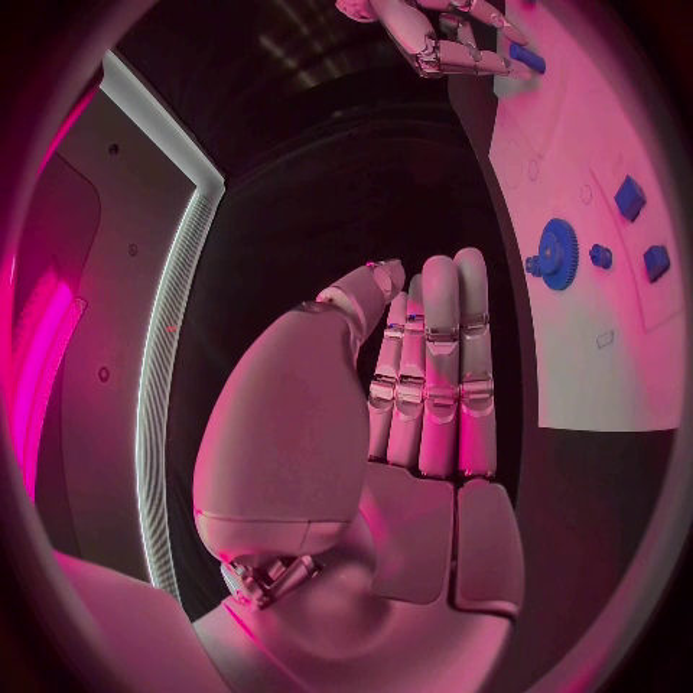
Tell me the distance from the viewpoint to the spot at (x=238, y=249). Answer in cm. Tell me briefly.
95.8 cm from the camera.
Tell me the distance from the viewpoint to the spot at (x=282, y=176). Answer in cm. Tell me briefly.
94.8 cm from the camera.
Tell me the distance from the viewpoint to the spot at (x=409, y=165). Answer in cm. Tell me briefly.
60.2 cm from the camera.
